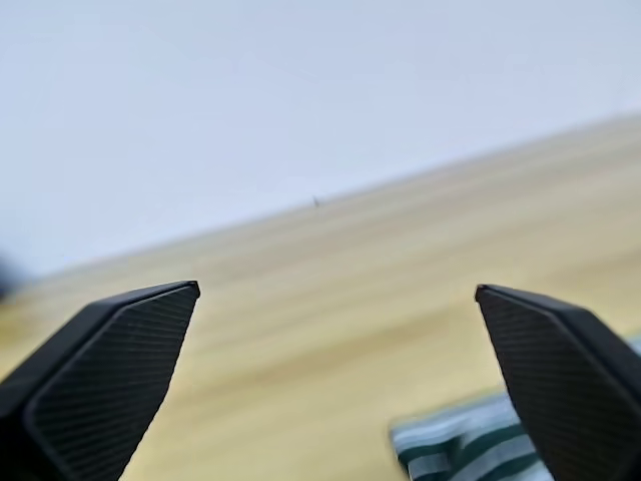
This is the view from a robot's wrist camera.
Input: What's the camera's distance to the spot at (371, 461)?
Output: It's roughly 18.2 cm from the lens.
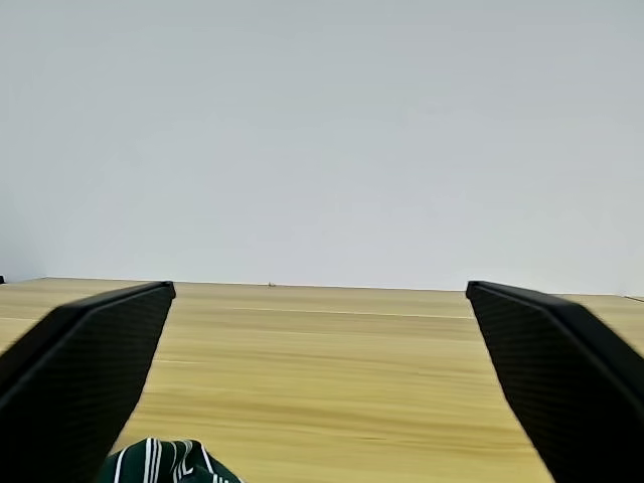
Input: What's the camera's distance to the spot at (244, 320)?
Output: It's roughly 52.4 cm from the lens.
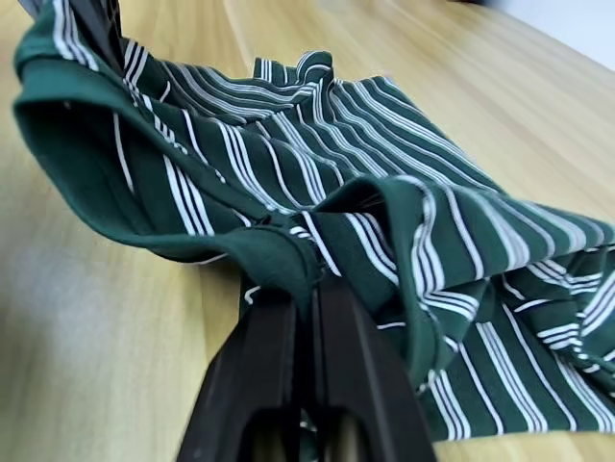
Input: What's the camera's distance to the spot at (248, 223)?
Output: It's roughly 12.9 cm from the lens.
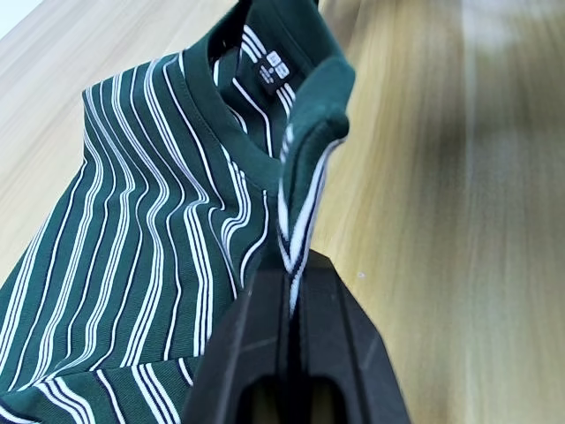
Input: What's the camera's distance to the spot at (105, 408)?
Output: It's roughly 12.4 cm from the lens.
